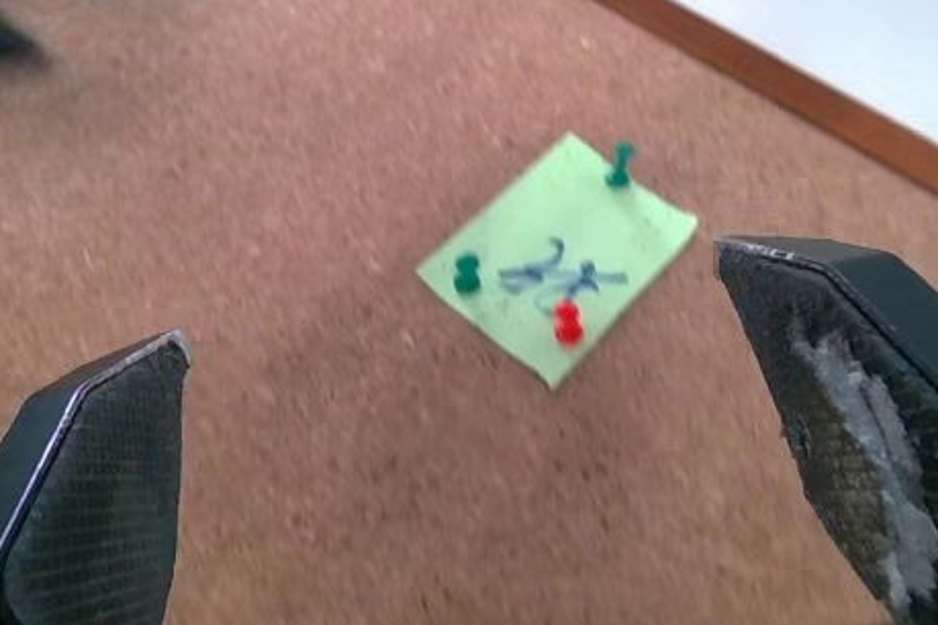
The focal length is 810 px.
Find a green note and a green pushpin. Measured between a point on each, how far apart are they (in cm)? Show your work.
Green note: at (560, 235), depth ≈ 24.5 cm
Green pushpin: at (624, 152), depth ≈ 25.6 cm
Difference in the image plane ≈ 3.5 cm
Depth difference = 25.6 − 24.5 = 1.1 cm
Straight-line distance = √(difference in the image plane² + depth difference²) = √(3.5² + 1.1²) = 3.7 cm
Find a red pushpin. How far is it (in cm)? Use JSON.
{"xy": [571, 331], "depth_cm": 22.4}
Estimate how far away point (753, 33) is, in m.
0.31
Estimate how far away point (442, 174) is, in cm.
25.8
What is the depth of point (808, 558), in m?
0.19
